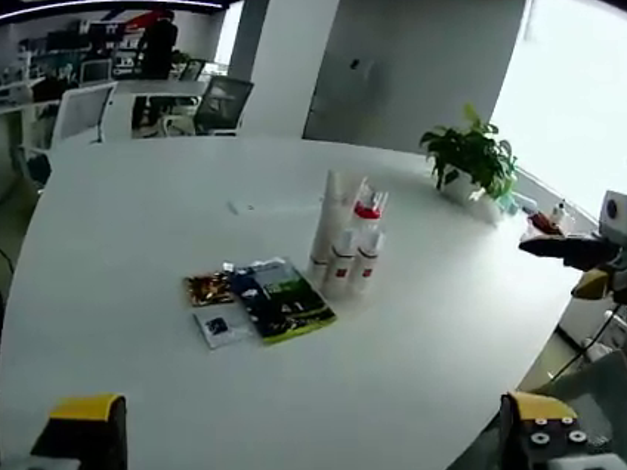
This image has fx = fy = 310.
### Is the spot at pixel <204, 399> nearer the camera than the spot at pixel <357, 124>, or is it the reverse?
The spot at pixel <204, 399>.

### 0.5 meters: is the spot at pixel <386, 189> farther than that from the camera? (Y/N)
Y.

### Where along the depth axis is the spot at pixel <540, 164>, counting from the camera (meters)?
1.98 meters.

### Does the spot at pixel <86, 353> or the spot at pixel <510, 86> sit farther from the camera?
The spot at pixel <510, 86>.

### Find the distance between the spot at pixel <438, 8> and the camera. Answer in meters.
2.34 meters.

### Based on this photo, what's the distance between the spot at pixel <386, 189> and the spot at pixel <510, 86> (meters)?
2.11 meters.

